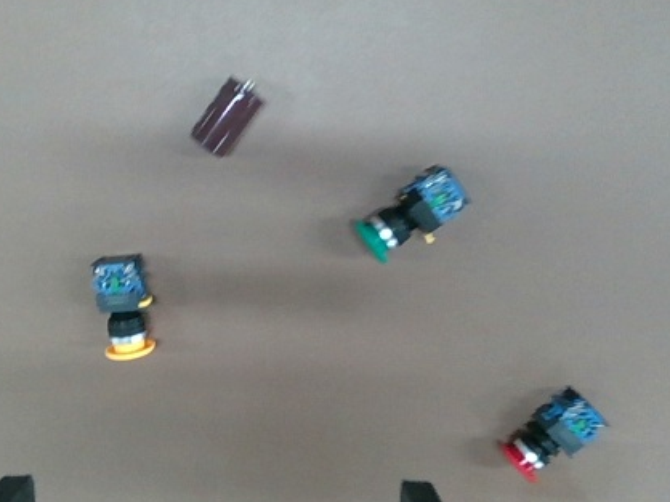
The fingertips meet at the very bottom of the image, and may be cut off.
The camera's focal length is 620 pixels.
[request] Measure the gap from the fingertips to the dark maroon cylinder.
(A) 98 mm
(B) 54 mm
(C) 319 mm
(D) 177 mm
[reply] C
